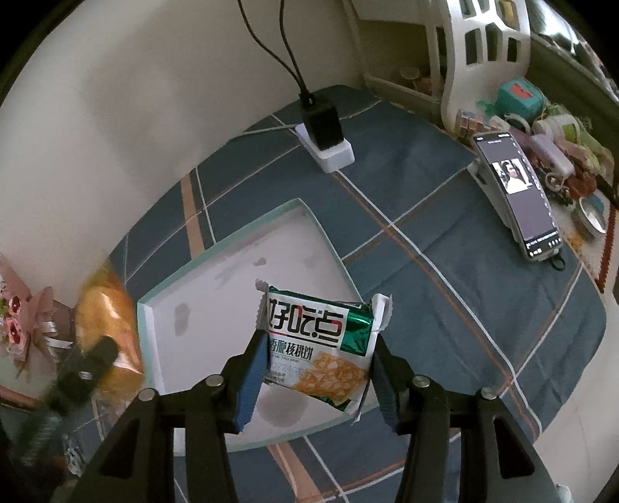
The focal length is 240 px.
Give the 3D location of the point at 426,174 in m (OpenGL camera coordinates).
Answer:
(0.157, 0.134, -0.283)

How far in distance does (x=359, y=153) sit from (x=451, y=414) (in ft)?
1.138

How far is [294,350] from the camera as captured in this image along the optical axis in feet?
0.373

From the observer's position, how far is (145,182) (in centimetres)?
39.6

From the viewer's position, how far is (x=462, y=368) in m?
0.193

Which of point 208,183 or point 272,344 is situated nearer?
point 272,344

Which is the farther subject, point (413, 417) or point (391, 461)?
point (391, 461)

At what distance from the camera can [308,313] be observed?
0.117m

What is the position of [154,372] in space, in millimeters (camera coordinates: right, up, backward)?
(-227, -143, -260)

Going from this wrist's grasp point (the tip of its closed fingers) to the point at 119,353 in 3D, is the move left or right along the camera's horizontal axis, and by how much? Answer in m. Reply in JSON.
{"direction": "left", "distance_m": 0.138}

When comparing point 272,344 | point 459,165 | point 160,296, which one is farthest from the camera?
point 160,296

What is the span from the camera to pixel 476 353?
19.3cm

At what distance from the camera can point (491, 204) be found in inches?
9.58

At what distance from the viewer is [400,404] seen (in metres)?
0.069

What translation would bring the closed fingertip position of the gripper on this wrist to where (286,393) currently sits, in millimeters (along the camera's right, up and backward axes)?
(-30, -93, -98)

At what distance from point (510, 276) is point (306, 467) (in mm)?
315

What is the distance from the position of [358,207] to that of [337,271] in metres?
0.090

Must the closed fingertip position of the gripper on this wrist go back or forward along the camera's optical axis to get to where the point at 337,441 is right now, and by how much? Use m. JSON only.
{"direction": "forward", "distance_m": 0.068}

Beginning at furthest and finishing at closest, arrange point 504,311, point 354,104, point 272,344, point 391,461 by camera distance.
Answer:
1. point 354,104
2. point 504,311
3. point 391,461
4. point 272,344

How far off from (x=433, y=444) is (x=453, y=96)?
1.376ft

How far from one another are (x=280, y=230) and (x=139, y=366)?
0.225 m

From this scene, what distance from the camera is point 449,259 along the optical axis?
0.776 ft

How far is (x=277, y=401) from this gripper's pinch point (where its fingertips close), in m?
0.147

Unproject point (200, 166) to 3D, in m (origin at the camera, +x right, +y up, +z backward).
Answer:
(-0.234, 0.218, -0.420)

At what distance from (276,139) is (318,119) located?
0.171 m

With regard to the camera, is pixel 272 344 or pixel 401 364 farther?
pixel 272 344

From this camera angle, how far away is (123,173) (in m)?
0.349
